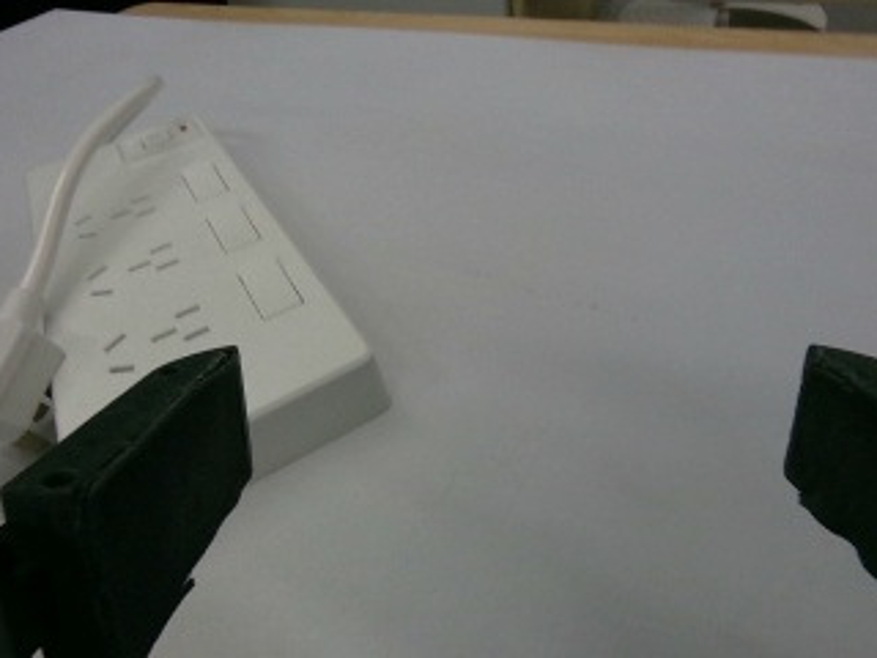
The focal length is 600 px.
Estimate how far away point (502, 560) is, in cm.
14.8
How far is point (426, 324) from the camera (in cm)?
21.1
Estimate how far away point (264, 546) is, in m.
0.158
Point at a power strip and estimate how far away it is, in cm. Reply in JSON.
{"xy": [184, 278], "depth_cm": 20.5}
